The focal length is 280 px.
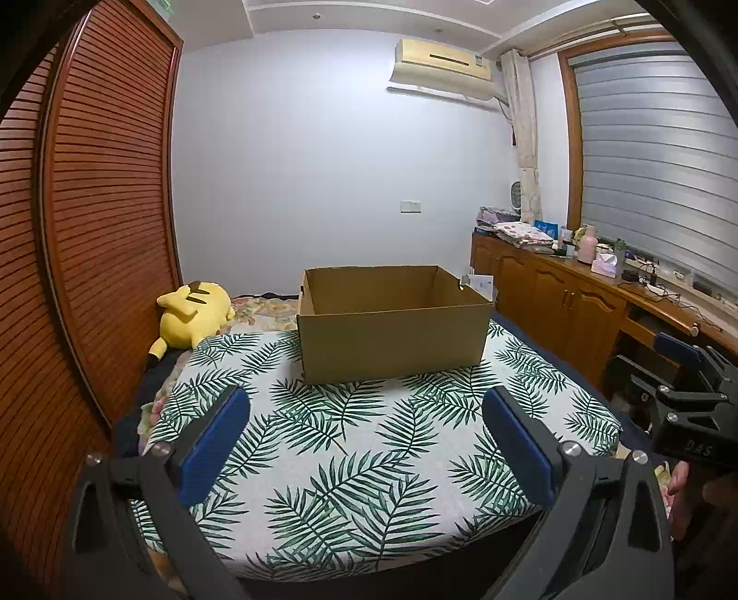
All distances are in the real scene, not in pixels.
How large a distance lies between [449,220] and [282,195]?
138.4 centimetres

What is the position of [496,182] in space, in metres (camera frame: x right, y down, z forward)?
(1.178, -1.129, 2.202)

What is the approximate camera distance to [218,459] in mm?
79

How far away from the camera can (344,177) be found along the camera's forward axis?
1.986 metres

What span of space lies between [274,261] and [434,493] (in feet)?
6.929

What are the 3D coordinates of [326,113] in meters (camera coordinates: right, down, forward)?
(-0.301, -1.443, 1.753)

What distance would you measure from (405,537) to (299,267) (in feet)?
7.001

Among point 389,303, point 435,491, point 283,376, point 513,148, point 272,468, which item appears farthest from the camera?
point 513,148

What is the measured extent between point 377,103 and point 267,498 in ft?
7.750

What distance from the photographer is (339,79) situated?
1648 millimetres

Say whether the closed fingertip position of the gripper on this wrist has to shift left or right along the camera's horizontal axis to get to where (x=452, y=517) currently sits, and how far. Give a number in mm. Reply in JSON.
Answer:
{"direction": "right", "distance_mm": 87}

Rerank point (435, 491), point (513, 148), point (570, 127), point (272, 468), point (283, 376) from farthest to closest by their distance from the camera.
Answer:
point (513, 148) → point (570, 127) → point (283, 376) → point (272, 468) → point (435, 491)

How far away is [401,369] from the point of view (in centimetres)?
45.0

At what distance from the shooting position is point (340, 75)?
1.637 metres

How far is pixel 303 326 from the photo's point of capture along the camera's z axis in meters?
0.387

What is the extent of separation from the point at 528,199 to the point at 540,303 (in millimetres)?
878

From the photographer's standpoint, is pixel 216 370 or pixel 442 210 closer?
pixel 216 370

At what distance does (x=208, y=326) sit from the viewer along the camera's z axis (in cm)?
96.7

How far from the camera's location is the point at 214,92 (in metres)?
1.470

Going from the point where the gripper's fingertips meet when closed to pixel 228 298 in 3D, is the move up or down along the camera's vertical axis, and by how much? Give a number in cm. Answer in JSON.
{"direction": "up", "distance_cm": 7.2}

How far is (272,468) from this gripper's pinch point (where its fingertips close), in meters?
0.241

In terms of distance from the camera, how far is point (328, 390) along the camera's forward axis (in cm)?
42.5

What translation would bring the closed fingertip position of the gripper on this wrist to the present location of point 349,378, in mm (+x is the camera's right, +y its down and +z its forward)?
(-26, 79, 309)

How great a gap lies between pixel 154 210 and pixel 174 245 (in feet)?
0.712

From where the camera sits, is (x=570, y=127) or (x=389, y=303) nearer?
(x=389, y=303)

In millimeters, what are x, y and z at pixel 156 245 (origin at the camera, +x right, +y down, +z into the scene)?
(-846, -247, 894)
